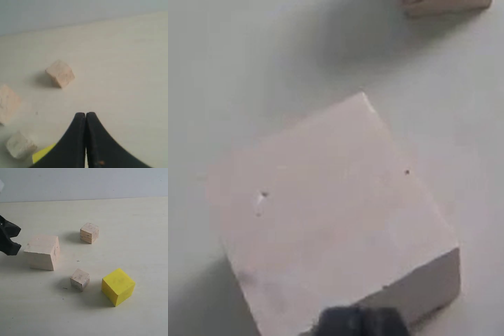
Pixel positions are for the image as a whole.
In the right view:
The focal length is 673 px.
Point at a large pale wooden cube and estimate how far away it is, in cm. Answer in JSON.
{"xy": [331, 218], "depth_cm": 26.1}
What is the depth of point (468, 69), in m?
0.375
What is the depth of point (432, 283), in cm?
27.6
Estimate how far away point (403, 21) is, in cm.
39.5
